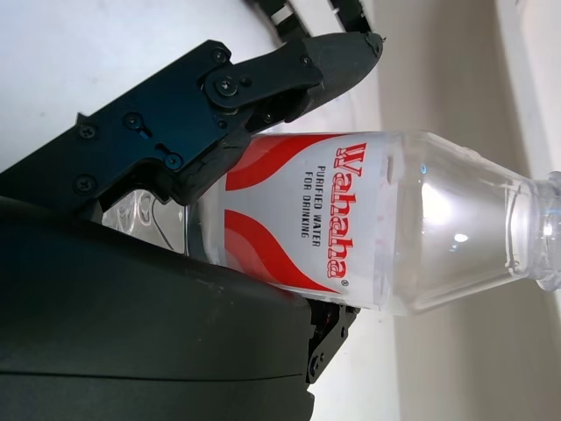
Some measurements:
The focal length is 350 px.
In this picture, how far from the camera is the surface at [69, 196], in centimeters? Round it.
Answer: 6 centimeters
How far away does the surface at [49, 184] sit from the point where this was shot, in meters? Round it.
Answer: 0.06 meters
